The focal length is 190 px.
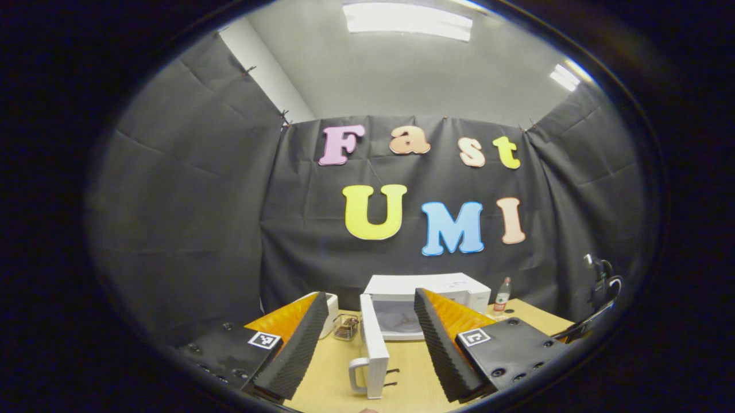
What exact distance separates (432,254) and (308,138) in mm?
1193

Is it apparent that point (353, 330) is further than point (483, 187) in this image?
No

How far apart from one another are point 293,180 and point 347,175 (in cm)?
35.1

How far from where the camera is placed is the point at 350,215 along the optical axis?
991 millimetres

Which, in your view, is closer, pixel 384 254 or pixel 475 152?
pixel 384 254

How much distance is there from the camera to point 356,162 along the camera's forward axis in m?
1.110

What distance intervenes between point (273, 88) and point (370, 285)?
243.4cm

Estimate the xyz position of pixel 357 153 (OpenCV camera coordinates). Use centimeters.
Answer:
(-6.6, -41.5, 113.1)

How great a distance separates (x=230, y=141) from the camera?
0.739 meters

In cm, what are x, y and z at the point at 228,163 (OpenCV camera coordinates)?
(-74.2, -28.2, 74.7)

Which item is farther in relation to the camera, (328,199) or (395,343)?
(328,199)

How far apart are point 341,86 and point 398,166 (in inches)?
79.14

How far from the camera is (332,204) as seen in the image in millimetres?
1023

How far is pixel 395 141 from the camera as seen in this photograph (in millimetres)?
1130

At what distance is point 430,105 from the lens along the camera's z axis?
7.097 feet

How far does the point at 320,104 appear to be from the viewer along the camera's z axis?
2.394 m

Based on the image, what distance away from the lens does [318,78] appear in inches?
73.01

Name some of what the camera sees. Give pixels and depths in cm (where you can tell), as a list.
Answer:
- microwave oven [399,285]: 63.4 cm
- bottle [502,296]: 59.9 cm
- small clear container [345,328]
- handle [358,375]
